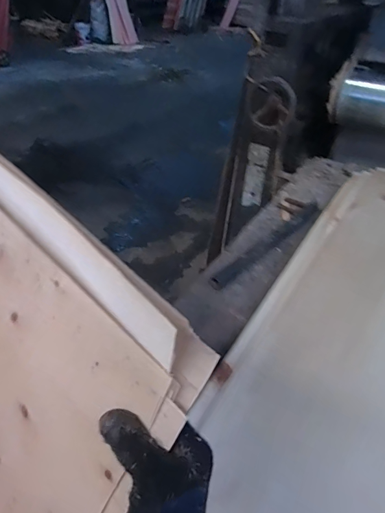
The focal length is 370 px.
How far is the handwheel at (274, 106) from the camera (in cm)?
118.0
